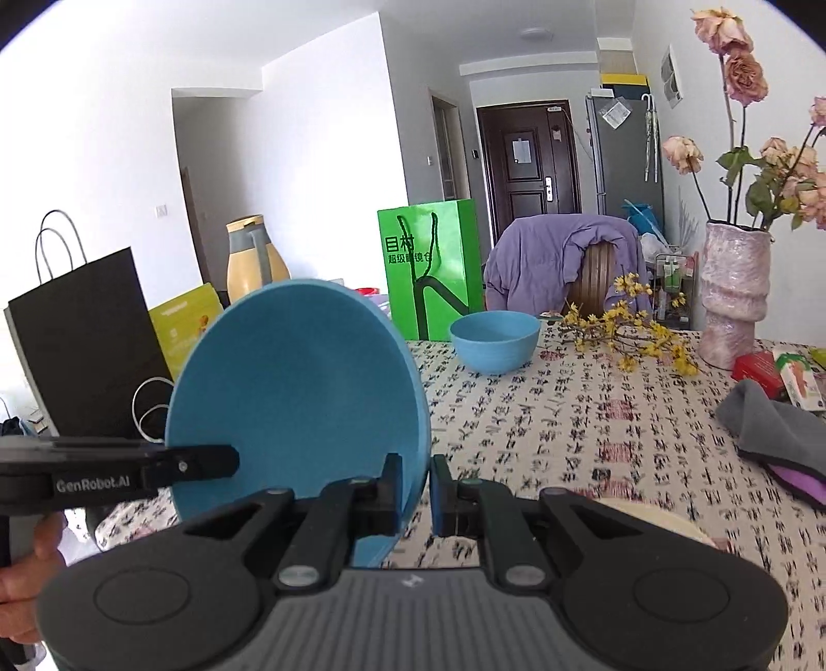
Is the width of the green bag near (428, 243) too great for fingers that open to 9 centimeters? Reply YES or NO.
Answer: YES
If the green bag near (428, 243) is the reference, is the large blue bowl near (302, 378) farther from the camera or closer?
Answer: closer
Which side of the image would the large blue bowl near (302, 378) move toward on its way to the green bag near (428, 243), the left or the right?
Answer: right
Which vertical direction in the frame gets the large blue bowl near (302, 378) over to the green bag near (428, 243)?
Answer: up
